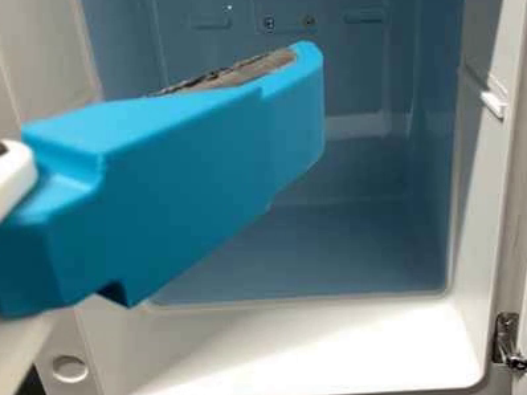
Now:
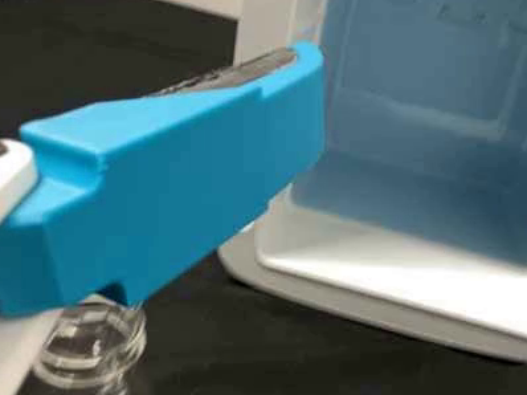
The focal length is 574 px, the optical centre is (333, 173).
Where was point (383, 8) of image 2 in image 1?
[197, 40]
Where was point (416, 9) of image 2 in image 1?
[235, 31]
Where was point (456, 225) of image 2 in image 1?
[353, 263]
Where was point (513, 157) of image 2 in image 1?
[397, 159]
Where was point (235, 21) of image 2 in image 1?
hidden
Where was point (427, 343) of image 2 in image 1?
out of view
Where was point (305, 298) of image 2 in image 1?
out of view
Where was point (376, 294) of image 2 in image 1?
out of view
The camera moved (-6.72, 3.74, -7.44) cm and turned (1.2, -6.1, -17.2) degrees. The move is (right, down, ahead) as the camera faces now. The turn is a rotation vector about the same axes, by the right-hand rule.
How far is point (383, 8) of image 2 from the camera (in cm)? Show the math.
In image 1: (197, 40)
Lens distortion: small
Corrected for the turn = (197, 40) rotated by (-1.2, 6.1, 17.2) degrees = (302, 30)
Shift in x = 302 - 383 = -81 px
Pixels from centre = 302 - 333 = -31 px
Depth = (focal length * move right - pixels from centre * move ahead) / shift = (574 * (-6.72) - (-31) * (-7.44)) / (-81) = (-3857.28 - 230.64) / (-81) = -4087.92 / (-81) = 50.5 cm
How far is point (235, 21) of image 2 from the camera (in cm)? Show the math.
In image 1: hidden, so can't triangulate
Estimated depth ~ 108.0 cm
